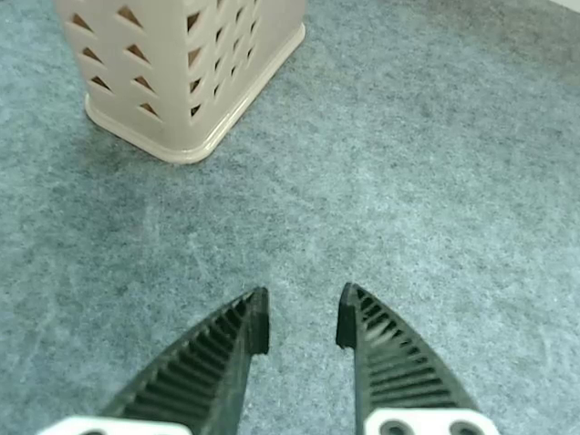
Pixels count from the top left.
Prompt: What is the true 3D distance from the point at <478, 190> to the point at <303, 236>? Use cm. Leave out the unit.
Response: 11.0

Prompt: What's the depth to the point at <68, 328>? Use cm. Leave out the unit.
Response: 16.7

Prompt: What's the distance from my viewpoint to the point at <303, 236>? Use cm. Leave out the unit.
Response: 20.2

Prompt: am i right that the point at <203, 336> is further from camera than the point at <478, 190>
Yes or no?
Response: No

